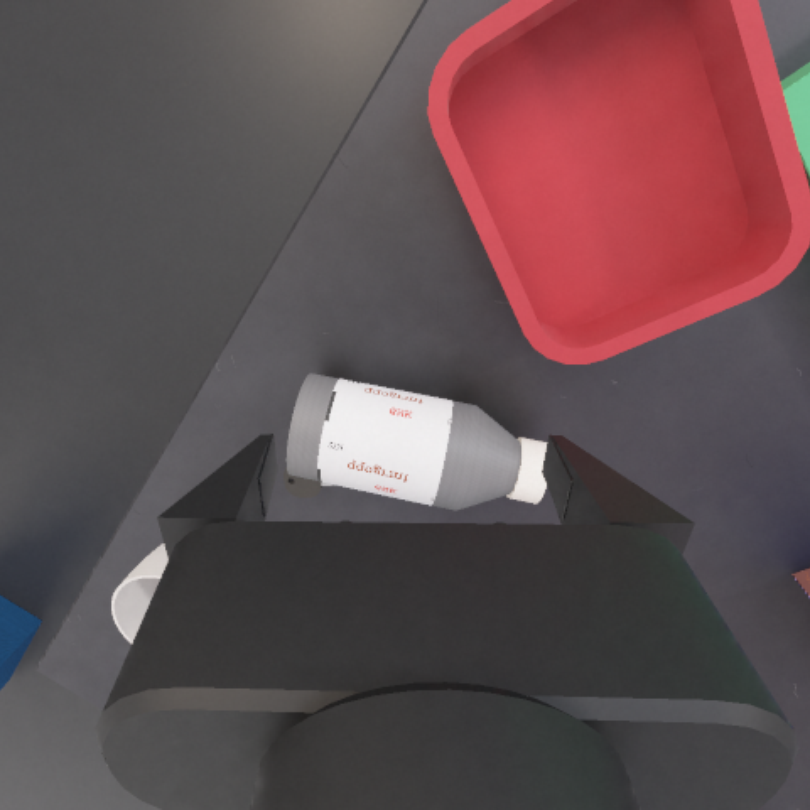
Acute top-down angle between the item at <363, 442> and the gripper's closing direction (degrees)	9 deg
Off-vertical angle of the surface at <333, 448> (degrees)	80 deg
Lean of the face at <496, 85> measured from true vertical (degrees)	90 deg
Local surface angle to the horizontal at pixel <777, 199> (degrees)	90 deg
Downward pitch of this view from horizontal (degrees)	67 deg
